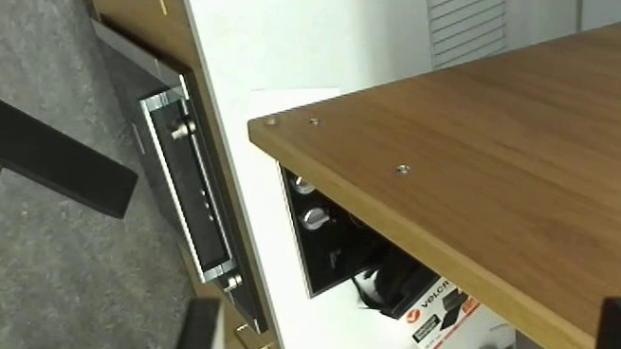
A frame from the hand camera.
The distance from the camera to the spot at <375, 304> exceeds that to the spot at <320, 80> by 0.24 metres.
From the spot at <266, 85> to the spot at <320, 80> it is 0.10 metres.
The straight-line distance between the spot at <43, 223> and the spot at <375, 304> is 1.05 metres.
From the lens, the spot at <175, 271> is about 2.29 metres away.
Between the spot at <43, 223> and the spot at <266, 85>, the one that lies farther from the camera is the spot at <43, 223>.
